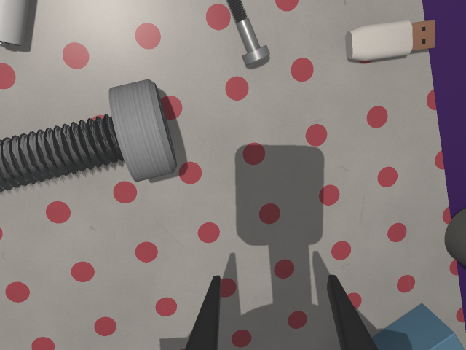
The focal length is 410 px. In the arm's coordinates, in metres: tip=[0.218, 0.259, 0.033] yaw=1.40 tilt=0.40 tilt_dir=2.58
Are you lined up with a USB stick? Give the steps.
USB stick: pixel (389, 39)
Going straight down, the gripper lands at: (241, 215)
Offset right in the picture ≈ 0.065 m
Offset up in the picture ≈ 0.079 m
Picture right, in the arm's axes = (cos(yaw), sin(yaw)) = (cos(1.40), sin(1.40)) = (0.170, 0.985)
Picture up, in the arm's axes = (-sin(yaw), cos(yaw)) = (-0.985, 0.170)
Move = offset right × picture right + offset up × picture up = 0.065 × (0.170, 0.985) + 0.079 × (-0.985, 0.170) = (-0.067, 0.077) m
Target = tip + move = (0.218, 0.259) + (-0.067, 0.077) = (0.151, 0.336) m
Distance to move = √((-0.067)² + 0.077²) = 0.102 m
Lined up (within 0.02 m)? 0.102 ≥ 0.02, so no
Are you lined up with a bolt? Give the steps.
Bolt: pixel (96, 141)
Going straight down, the gripper lands at: (241, 215)
Offset right in the picture ≈ -0.059 m
Offset up in the picture ≈ 0.043 m
Picture right, in the arm's axes = (cos(yaw), sin(yaw)) = (cos(1.40), sin(1.40)) = (0.170, 0.985)
Picture up, in the arm's axes = (-sin(yaw), cos(yaw)) = (-0.985, 0.170)
Move = offset right × picture right + offset up × picture up = -0.059 × (0.170, 0.985) + 0.043 × (-0.985, 0.170) = (-0.052, -0.051) m
Target = tip + move = (0.218, 0.259) + (-0.052, -0.051) = (0.166, 0.208) m
Distance to move = √((-0.052)² + (-0.051)²) = 0.073 m
Lined up (within 0.02 m)? 0.073 ≥ 0.02, so no
